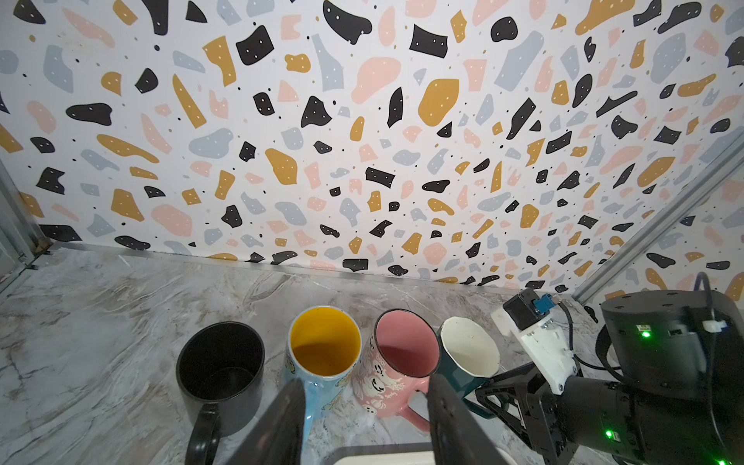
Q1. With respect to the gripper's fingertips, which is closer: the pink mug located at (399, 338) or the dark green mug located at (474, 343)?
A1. the pink mug

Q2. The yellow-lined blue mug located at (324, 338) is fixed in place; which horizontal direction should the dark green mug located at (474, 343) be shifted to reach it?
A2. left

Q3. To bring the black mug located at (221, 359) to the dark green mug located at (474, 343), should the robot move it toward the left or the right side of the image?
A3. right

